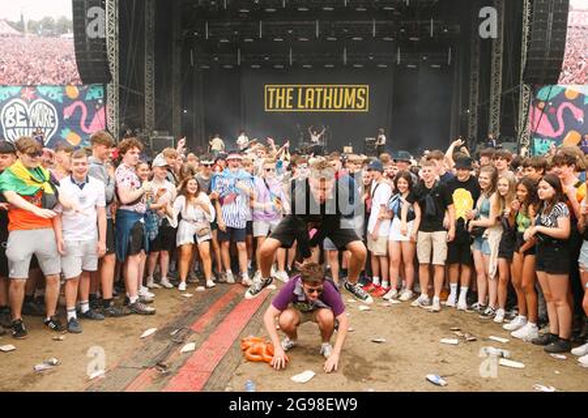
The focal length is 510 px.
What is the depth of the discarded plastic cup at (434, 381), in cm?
460.4
